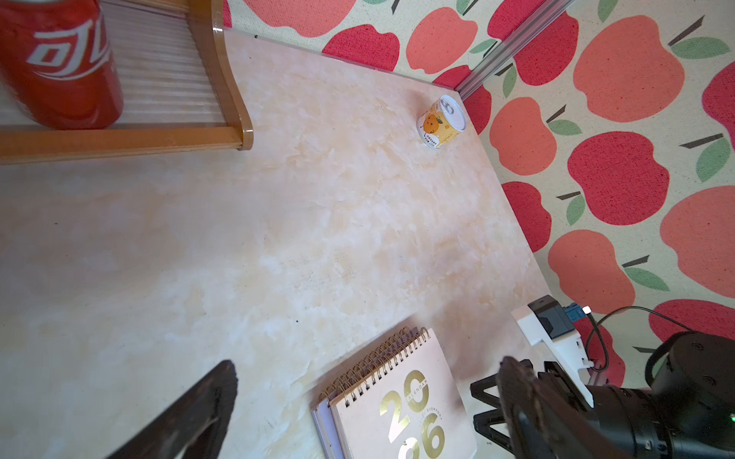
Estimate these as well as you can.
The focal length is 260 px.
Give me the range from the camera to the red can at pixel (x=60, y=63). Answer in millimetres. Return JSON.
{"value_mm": 153}
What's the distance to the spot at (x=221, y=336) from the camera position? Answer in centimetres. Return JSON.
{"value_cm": 22.2}
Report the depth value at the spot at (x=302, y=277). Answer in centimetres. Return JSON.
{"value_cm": 28.1}
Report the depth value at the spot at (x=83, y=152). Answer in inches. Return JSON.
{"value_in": 7.6}
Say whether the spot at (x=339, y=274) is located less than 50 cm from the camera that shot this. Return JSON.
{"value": true}
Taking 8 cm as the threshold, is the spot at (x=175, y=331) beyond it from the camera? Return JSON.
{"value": true}
